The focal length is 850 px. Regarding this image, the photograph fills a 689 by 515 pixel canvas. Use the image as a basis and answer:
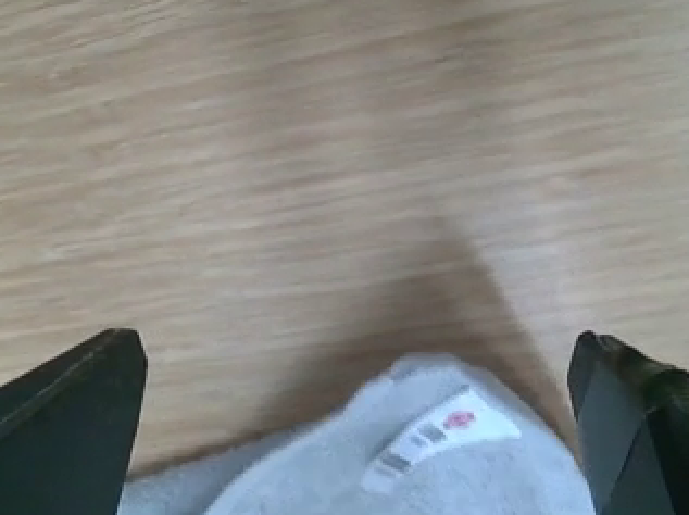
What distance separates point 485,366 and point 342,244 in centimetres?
5.7

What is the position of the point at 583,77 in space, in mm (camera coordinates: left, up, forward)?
(-61, 46, 216)

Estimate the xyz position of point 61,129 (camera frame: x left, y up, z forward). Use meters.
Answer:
(0.083, 0.038, 0.252)

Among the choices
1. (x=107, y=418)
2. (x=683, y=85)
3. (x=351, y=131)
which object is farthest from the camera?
(x=351, y=131)

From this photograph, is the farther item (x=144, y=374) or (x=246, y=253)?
(x=246, y=253)

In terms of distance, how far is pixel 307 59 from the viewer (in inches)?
9.01

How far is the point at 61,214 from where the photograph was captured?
0.861 ft

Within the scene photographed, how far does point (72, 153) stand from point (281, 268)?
7.1 cm

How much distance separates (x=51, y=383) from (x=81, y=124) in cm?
15.1

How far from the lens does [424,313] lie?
25.1 cm

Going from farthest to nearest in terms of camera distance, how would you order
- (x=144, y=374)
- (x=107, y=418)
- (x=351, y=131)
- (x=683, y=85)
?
1. (x=351, y=131)
2. (x=683, y=85)
3. (x=144, y=374)
4. (x=107, y=418)

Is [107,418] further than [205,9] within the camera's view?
No

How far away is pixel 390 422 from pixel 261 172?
0.287ft

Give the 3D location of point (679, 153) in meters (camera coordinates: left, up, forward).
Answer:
(-0.087, 0.027, 0.219)

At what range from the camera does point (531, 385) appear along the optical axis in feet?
0.834

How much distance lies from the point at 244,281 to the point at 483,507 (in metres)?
0.106

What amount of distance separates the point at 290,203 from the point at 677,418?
0.520 ft

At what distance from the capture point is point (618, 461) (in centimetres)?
12.4

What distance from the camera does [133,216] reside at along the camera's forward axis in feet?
0.846

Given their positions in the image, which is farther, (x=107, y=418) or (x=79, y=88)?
(x=79, y=88)

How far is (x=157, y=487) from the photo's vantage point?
298 millimetres

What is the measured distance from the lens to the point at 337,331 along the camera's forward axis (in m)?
0.260

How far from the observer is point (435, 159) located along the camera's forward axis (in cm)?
23.3
